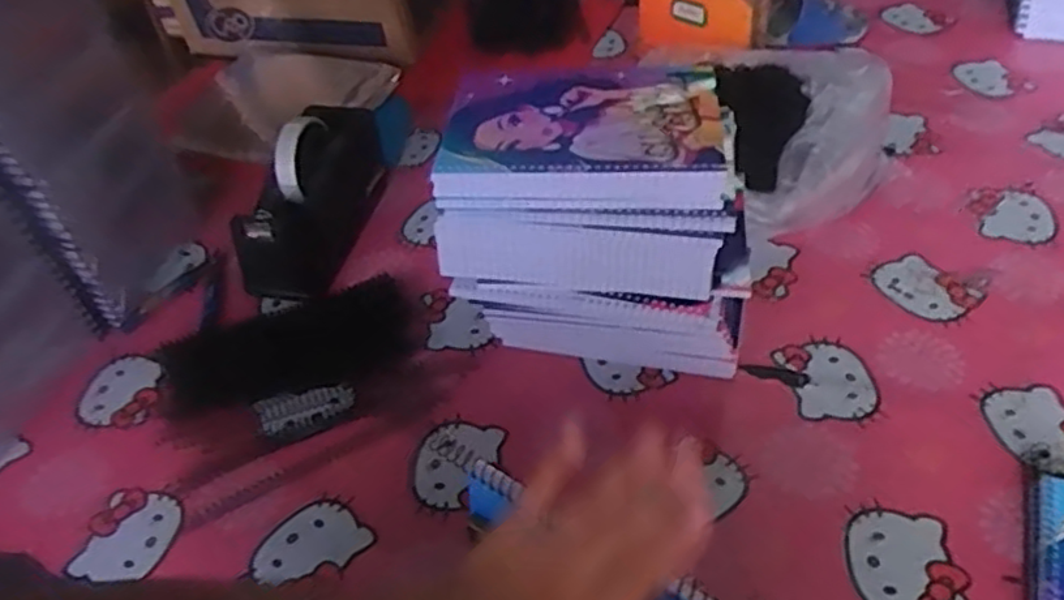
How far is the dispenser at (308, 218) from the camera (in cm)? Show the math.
Edges: (366, 110), (257, 297)
True span ≈ 20.8 cm
Span in pixels = √((366 - 257)² + (297 - 110)²) = 216 px
Focal length ≈ 800 px
Distance = focal length · true span / span in pixels = 800 · 20.8 / 216 = 77.0 cm
